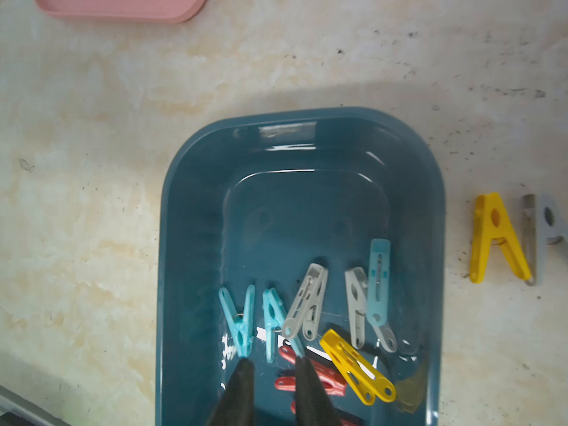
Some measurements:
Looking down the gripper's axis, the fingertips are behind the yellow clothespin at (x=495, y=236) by 72 mm.
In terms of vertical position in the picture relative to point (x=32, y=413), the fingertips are further up.
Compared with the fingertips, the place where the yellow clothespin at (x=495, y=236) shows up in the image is higher.
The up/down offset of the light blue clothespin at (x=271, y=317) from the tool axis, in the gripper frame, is 64 mm down.
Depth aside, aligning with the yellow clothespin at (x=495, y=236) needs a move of 140 mm right and 11 mm up.
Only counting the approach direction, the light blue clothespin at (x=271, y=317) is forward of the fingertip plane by 79 mm.
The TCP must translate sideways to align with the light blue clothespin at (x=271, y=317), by 5 mm left.
